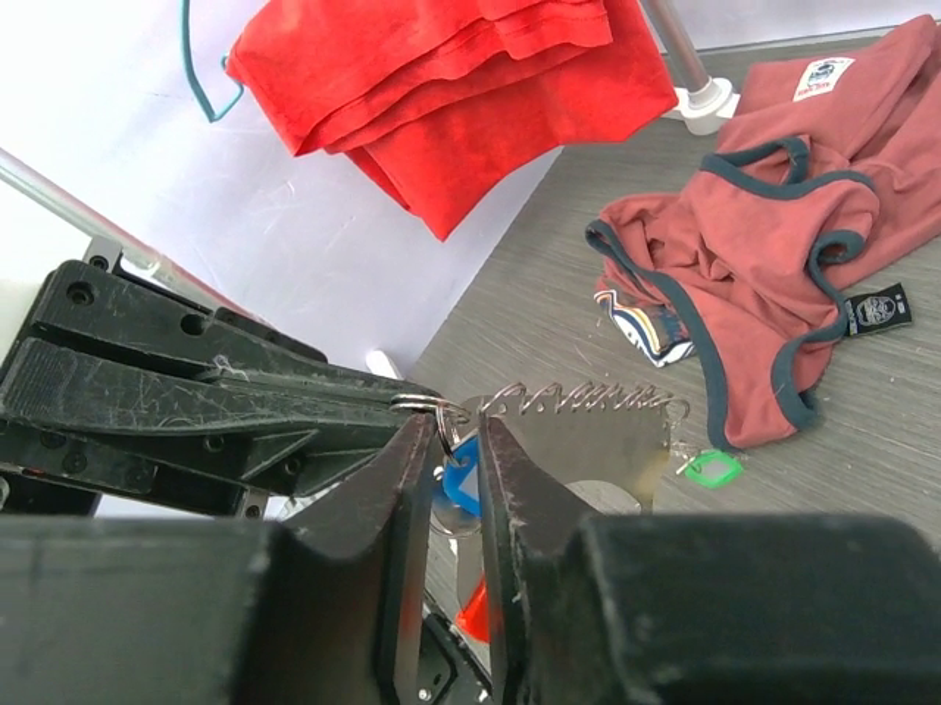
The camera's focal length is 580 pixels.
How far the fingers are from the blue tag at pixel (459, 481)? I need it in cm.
About 2.1 cm.
